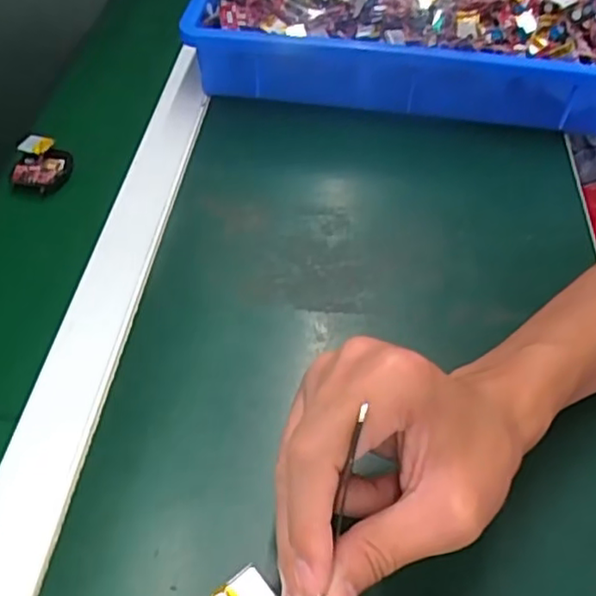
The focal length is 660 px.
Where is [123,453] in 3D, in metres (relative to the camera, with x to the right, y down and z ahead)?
(-0.091, 0.081, 0.341)

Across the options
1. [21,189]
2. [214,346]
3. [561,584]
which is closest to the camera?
[561,584]

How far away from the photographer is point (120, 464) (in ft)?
1.099

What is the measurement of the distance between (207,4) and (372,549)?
47.7 centimetres

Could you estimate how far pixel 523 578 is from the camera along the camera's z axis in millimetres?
305

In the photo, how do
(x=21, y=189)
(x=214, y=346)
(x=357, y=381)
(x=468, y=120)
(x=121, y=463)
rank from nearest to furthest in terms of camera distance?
(x=357, y=381), (x=121, y=463), (x=214, y=346), (x=21, y=189), (x=468, y=120)

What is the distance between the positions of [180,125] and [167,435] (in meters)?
0.297

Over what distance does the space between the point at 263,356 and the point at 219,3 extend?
1.069 ft

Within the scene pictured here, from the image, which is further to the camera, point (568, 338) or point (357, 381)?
point (568, 338)

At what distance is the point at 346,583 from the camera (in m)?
0.238

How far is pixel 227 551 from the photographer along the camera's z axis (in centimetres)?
31.0

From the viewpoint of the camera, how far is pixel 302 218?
0.466 metres

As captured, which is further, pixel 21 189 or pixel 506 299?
pixel 21 189

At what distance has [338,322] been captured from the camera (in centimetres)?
40.5

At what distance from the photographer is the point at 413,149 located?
52.9cm

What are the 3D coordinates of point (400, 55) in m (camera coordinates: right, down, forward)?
(0.077, -0.182, 0.498)

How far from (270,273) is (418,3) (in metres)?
0.310

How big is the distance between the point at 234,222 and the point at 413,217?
0.128 meters

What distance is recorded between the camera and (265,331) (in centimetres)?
40.1

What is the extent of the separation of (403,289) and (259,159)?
168 mm

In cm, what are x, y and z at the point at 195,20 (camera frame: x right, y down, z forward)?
(-8.2, -22.0, 52.3)

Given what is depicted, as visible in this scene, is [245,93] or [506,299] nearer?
[506,299]

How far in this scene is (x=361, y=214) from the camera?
1.522ft
